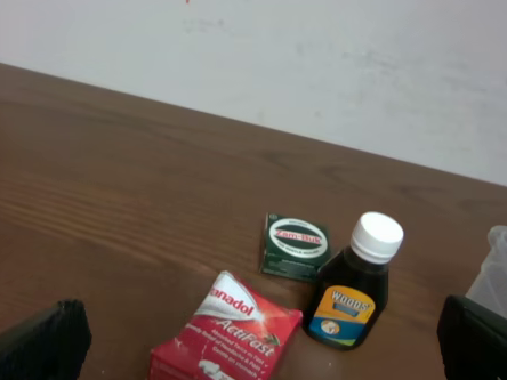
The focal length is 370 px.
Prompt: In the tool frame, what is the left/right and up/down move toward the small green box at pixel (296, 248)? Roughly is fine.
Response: To center the small green box at pixel (296, 248) on the tool axis, the gripper moves 38 mm to the right and 127 mm down.

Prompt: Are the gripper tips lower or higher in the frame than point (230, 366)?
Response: In the frame, the gripper tips appear higher than point (230, 366).

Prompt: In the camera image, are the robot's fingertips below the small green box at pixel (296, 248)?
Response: Yes.

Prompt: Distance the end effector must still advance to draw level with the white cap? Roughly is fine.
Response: The approach depth from the fingertips to the white cap is about 124 mm.

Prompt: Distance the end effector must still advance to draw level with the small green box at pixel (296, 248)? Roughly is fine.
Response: The approach depth from the fingertips to the small green box is about 207 mm.

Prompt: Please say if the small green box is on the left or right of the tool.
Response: The small green box lies to the gripper's right.

